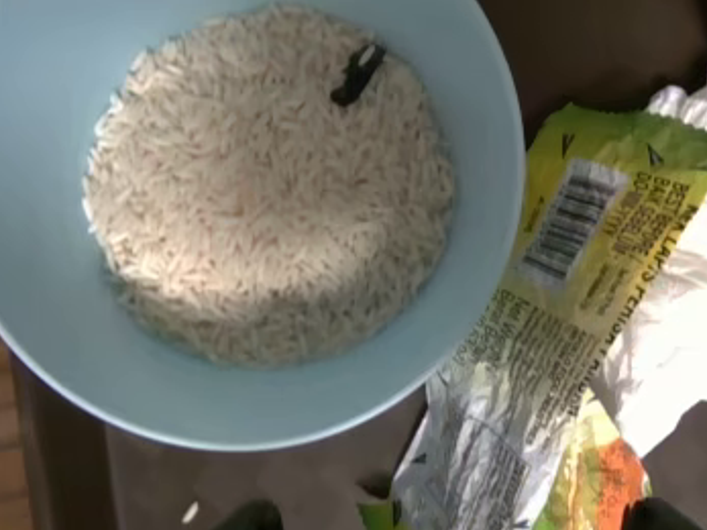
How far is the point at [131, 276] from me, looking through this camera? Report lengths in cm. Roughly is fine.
about 18 cm
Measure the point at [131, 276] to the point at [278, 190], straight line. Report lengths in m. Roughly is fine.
about 0.04 m
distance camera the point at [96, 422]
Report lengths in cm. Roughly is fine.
about 20 cm
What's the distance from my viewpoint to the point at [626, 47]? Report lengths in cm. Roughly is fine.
about 18 cm
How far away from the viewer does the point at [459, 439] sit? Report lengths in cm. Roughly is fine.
about 16 cm
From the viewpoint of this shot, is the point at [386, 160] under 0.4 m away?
yes
